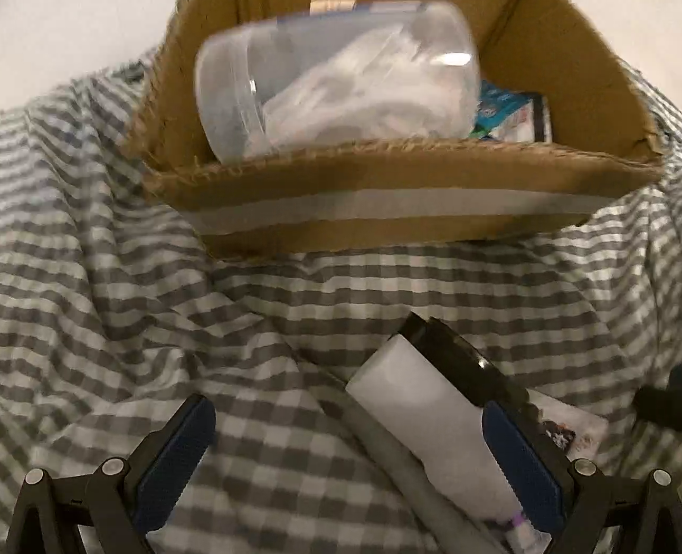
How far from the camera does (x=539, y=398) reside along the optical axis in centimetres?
15.2

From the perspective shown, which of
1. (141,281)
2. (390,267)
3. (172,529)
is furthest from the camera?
(390,267)

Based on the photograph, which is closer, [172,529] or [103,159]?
[172,529]

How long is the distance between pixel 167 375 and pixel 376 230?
0.13 metres

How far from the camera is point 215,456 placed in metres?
0.11

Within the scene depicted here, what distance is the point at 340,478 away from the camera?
11.0 cm

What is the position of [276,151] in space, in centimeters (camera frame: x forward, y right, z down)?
(9.4, -2.0, -3.9)

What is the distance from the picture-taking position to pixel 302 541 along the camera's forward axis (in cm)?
9.0

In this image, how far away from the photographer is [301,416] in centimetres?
12.5

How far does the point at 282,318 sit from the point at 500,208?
0.13 metres

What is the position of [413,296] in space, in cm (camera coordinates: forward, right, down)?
(19.1, 4.4, 1.1)

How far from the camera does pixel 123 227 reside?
185 millimetres

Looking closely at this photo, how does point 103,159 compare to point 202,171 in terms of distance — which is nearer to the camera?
point 202,171

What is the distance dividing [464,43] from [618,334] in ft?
0.71

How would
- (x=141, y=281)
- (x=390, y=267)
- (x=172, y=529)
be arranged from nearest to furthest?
(x=172, y=529), (x=141, y=281), (x=390, y=267)

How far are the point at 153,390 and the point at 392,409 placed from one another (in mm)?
110

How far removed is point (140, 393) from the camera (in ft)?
0.43

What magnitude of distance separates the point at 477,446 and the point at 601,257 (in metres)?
0.21

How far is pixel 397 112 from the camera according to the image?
8.8 cm

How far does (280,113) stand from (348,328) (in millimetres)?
122

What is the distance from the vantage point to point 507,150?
0.311ft

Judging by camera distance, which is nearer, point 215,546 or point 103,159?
point 215,546

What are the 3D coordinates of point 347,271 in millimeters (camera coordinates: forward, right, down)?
(199, 4, -3)
